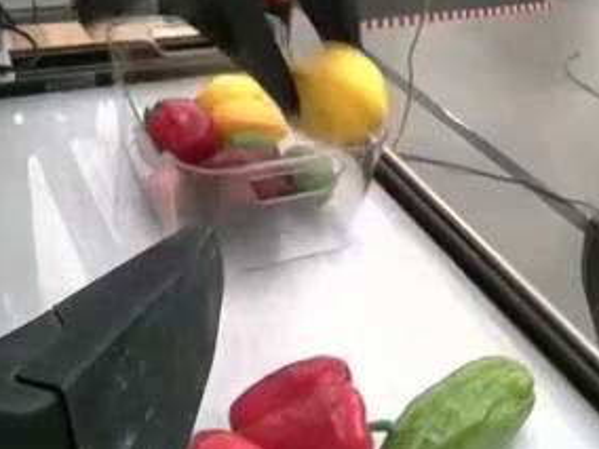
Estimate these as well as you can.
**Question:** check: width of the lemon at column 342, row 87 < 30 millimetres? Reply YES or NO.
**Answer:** NO

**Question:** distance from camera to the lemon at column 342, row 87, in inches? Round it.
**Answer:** 14 inches

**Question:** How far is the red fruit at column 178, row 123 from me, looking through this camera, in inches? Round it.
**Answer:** 23 inches

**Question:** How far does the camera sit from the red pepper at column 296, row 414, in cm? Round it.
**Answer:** 37 centimetres

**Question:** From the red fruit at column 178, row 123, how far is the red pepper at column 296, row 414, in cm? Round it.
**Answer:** 29 centimetres

